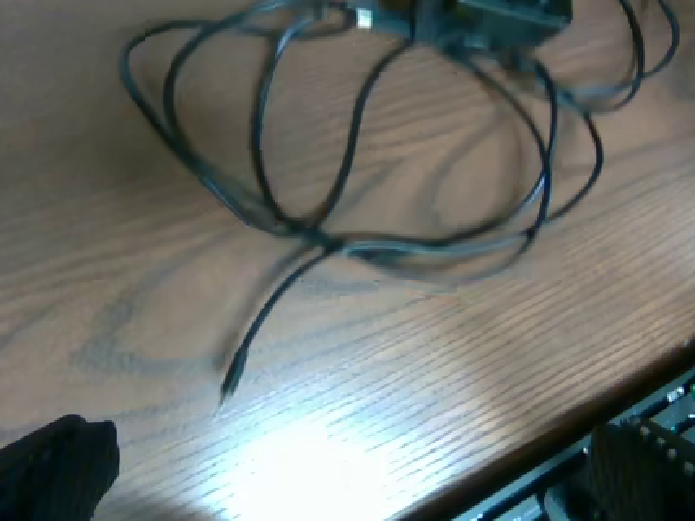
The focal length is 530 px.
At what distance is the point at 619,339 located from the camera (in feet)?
1.18

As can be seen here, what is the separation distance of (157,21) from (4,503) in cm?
31.5

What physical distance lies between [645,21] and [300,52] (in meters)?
0.27

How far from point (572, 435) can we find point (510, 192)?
0.17 meters

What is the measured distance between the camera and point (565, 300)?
35.4 centimetres

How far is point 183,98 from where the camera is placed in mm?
317

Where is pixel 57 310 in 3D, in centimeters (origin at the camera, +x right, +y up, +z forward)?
(-15.8, -2.7, 28.9)

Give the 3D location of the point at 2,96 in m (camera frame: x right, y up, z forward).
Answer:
(-0.192, 0.091, 0.296)

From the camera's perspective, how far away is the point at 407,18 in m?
0.35

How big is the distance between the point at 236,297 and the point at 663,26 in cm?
37.9

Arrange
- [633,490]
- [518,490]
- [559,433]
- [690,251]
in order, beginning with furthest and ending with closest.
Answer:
1. [690,251]
2. [559,433]
3. [518,490]
4. [633,490]

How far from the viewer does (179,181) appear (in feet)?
1.02

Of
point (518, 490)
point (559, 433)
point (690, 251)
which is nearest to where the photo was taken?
point (518, 490)

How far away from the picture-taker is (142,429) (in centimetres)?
29.1

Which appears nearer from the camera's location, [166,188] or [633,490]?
[633,490]

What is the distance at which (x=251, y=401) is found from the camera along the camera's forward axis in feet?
1.00

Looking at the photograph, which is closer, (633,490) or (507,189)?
(633,490)

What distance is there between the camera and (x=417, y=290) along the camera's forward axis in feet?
1.09

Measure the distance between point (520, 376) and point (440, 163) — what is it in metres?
0.15

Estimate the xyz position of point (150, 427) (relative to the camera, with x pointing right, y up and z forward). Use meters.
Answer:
(-0.108, -0.092, 0.292)

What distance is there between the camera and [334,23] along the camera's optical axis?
343 mm

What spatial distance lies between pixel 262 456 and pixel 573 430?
0.20m

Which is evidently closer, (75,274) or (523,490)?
(75,274)
